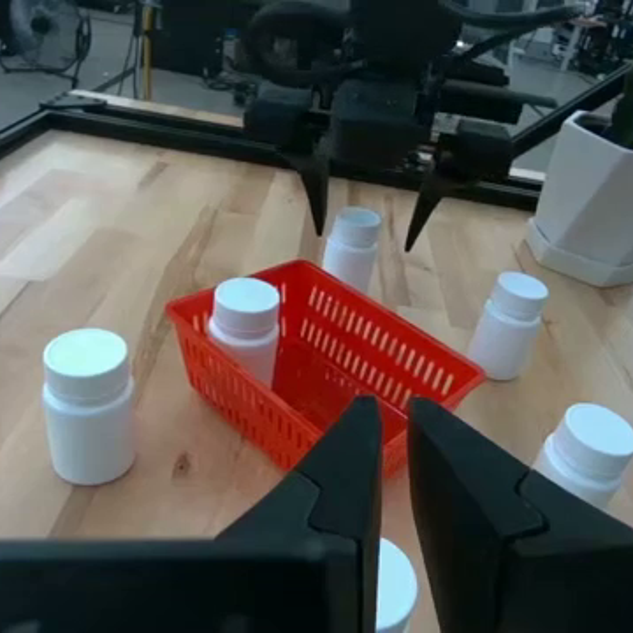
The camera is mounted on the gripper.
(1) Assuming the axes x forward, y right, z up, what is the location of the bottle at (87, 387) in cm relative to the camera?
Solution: (24.6, -11.1, -2.9)
